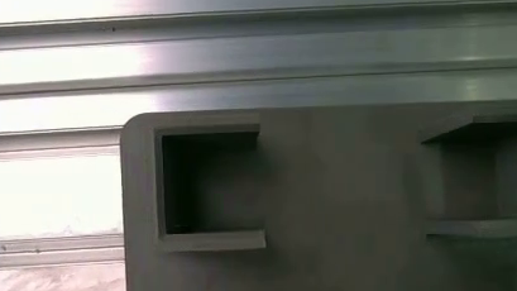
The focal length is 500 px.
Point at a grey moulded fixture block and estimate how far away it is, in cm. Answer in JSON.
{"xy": [504, 175], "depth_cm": 17.2}
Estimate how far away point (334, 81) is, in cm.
18.6
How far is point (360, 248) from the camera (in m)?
0.180
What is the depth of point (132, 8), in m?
0.183
